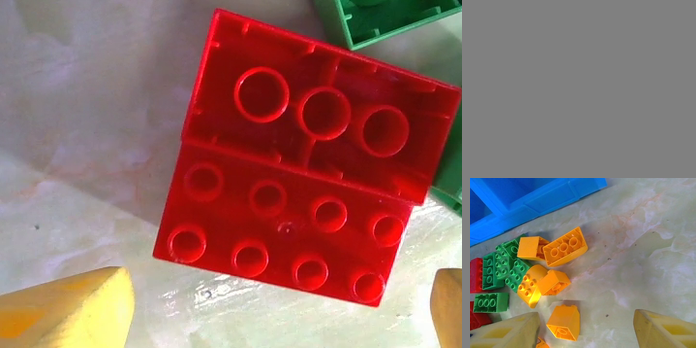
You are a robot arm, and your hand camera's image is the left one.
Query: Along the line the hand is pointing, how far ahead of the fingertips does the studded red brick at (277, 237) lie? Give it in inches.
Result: 0.2 in
